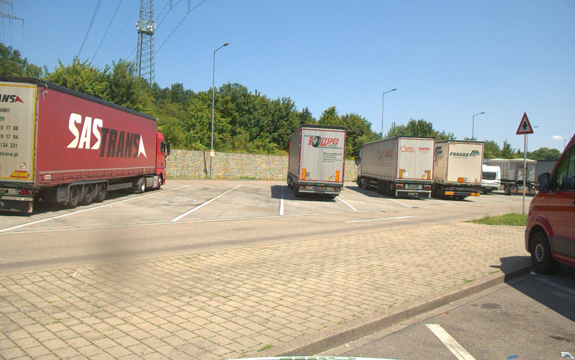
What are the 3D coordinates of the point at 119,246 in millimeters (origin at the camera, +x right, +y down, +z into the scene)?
(-3502, 1335, 9788)

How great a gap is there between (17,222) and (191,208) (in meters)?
7.06

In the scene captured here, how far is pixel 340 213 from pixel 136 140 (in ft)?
36.2

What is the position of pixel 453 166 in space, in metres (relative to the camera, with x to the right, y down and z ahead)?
(11.04, -0.67, 33.15)

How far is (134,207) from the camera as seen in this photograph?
746 inches

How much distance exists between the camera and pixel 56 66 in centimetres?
4168

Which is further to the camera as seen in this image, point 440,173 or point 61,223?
point 440,173

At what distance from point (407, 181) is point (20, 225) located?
79.5 feet

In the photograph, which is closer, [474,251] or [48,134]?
[474,251]

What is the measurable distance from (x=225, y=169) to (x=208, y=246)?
4049 centimetres

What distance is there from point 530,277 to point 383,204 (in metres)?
18.5

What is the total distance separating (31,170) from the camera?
14.3 metres

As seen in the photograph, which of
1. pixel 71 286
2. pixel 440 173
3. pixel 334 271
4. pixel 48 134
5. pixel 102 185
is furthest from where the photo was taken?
pixel 440 173

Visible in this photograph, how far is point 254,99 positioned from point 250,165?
928 cm

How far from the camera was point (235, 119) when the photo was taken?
2187 inches

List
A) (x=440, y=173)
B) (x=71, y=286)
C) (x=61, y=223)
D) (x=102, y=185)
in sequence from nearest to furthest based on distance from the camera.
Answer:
1. (x=71, y=286)
2. (x=61, y=223)
3. (x=102, y=185)
4. (x=440, y=173)

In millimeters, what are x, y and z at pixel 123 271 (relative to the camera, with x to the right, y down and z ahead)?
(-2362, 1248, 6758)

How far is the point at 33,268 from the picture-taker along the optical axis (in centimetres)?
748

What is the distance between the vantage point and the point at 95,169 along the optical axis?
19122mm

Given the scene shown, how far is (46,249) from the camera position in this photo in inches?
372

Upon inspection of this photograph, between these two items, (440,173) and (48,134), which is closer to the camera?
(48,134)

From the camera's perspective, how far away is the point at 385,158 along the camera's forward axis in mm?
35517

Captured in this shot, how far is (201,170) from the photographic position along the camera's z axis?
4796 cm
